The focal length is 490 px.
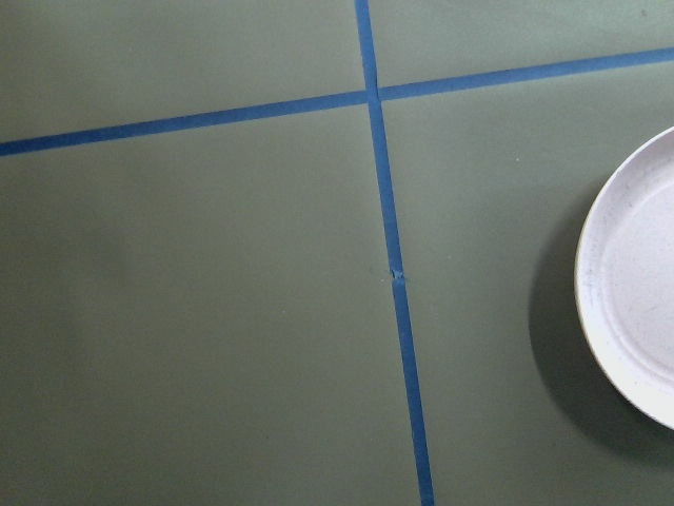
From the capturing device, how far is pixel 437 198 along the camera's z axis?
369 millimetres

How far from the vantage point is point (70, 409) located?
0.37m

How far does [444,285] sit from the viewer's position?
369 mm

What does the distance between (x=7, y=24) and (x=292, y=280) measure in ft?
0.97

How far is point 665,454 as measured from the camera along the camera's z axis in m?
0.37

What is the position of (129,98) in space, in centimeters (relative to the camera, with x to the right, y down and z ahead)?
(-15.9, -12.0, 37.2)

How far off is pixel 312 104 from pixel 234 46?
7.4cm

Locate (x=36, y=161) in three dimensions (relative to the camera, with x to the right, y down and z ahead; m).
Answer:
(-0.230, -0.072, 0.374)

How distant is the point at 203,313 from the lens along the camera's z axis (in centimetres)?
37.2

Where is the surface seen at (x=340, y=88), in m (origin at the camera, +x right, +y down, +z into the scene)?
(0.002, -0.127, 0.370)

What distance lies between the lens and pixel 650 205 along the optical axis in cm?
35.9

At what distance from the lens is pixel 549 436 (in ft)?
1.21

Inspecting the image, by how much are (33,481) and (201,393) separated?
0.15 meters

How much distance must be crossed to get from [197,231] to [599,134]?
0.31 m

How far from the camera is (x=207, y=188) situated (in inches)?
14.64

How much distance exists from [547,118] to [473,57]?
0.07 m

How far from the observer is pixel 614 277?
1.178ft

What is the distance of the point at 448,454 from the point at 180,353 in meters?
0.22
